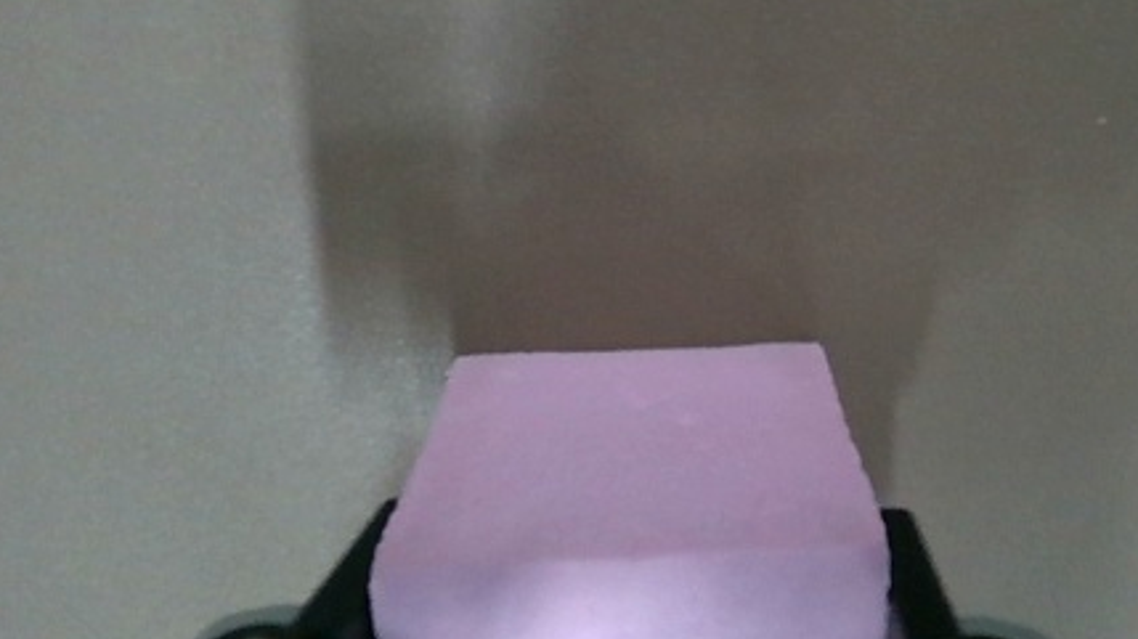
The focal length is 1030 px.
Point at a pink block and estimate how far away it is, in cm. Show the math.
Location: (630, 574)
Edges: (372, 581), (887, 581)
Apparent size = 887 - 372 = 515 px
Actual size ~ 6.2 cm
Distance from the camera = focal length * actual size / apparent size = 1030 * 6.2 / 515 = 12.4 cm
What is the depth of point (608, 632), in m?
0.123
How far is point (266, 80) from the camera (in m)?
0.163
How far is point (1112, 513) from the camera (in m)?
0.195
